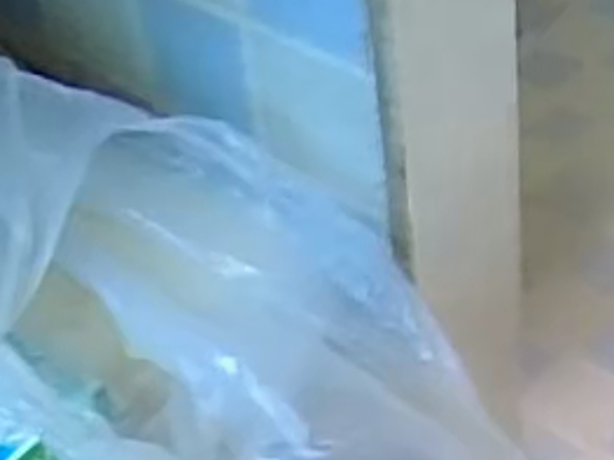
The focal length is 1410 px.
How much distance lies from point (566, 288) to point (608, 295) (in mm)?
46

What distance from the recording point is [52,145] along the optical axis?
1.790 ft

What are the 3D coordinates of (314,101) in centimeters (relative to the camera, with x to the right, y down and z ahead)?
(0.3, -5.5, 61.0)

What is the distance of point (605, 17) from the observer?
147.8 centimetres

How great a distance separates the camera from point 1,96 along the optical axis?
1.820 feet

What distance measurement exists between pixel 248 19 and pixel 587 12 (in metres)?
0.939

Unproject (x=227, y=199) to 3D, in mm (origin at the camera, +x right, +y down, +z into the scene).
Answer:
(-33, -13, 596)

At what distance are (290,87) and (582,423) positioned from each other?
570 millimetres

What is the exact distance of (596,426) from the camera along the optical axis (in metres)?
1.091

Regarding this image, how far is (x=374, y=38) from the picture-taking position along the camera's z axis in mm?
553

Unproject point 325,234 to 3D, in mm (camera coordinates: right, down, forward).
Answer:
(8, 2, 593)

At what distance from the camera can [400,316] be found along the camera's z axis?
0.570 meters

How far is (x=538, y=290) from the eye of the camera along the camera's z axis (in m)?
1.167

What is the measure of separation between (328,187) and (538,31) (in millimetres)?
880

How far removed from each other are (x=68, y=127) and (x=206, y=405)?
4.93 inches

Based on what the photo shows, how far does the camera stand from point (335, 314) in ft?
1.914

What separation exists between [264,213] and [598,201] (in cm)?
73.2

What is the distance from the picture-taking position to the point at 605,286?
1207mm
